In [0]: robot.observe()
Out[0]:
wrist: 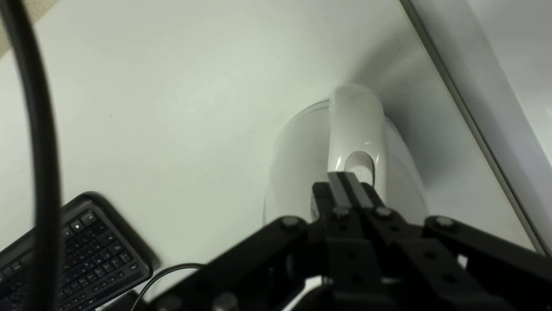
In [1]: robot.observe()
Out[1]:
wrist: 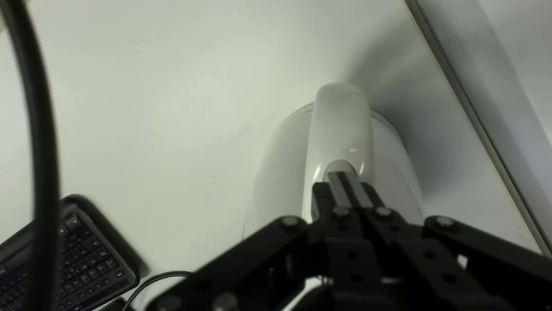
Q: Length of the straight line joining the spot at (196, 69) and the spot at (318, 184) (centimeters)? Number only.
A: 30.6
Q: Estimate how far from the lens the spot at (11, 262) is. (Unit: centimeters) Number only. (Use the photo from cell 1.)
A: 56.6
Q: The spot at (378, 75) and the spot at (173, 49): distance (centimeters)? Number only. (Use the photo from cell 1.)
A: 23.8
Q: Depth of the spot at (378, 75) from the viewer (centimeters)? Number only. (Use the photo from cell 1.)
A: 39.6
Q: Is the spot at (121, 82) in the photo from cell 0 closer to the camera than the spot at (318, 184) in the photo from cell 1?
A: No
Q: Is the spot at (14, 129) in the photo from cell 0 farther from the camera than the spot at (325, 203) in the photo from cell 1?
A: Yes
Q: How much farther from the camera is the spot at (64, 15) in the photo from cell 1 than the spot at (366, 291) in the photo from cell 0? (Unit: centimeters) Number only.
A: 34.6
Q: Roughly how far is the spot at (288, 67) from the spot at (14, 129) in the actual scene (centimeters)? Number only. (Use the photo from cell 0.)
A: 41.3
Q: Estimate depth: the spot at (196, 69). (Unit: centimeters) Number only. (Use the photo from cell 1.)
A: 42.7
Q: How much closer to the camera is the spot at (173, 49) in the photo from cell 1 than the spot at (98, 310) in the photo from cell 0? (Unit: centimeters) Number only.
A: 19.2
